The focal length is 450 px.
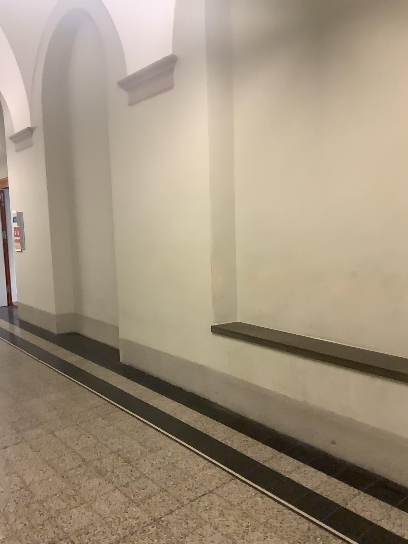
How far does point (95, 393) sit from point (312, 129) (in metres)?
2.98

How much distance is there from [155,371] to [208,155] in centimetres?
229

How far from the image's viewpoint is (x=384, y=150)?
2.85 metres

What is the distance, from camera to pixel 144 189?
14.9 ft

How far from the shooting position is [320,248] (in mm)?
3299

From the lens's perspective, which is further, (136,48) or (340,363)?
(136,48)

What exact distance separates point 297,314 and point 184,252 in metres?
1.20

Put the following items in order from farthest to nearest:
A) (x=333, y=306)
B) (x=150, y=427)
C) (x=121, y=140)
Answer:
(x=121, y=140)
(x=150, y=427)
(x=333, y=306)

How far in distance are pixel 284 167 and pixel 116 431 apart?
7.88 feet

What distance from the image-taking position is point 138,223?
4.69 meters

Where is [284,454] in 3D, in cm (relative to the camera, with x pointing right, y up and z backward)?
(55, -127, -303)

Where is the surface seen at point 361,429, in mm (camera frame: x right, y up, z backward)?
(1004, -1036, -2857)

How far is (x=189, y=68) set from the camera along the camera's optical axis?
390cm

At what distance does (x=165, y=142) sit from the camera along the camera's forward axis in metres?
4.20

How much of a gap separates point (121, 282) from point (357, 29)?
3252 millimetres

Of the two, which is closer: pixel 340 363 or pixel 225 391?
pixel 340 363

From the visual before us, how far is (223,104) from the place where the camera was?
3773 mm

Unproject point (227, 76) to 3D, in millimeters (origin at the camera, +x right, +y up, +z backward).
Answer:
(203, 1585, -3764)

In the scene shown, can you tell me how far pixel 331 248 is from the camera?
3227 mm

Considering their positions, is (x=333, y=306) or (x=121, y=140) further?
(x=121, y=140)

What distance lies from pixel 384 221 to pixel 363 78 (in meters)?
0.93

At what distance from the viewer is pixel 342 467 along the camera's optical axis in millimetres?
2871

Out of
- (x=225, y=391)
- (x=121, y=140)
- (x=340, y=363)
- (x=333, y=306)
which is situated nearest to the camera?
(x=340, y=363)
